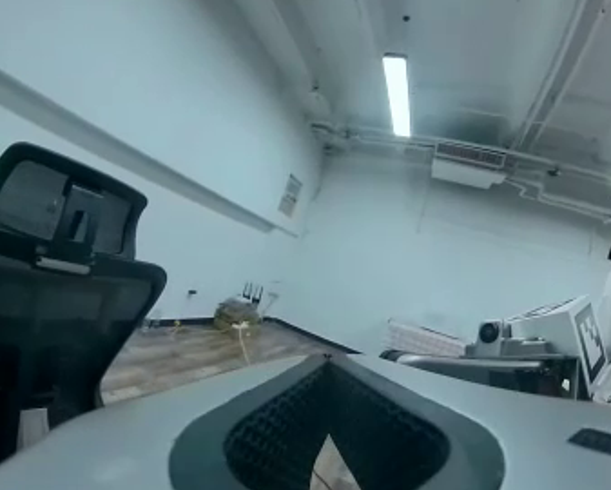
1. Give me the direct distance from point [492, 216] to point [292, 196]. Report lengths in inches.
About 108.2in
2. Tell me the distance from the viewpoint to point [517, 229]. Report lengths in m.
About 3.049m
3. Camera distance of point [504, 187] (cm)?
About 318.9cm
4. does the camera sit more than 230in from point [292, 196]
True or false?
False
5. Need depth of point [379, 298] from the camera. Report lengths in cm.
About 361.5cm
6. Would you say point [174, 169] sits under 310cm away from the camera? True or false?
True
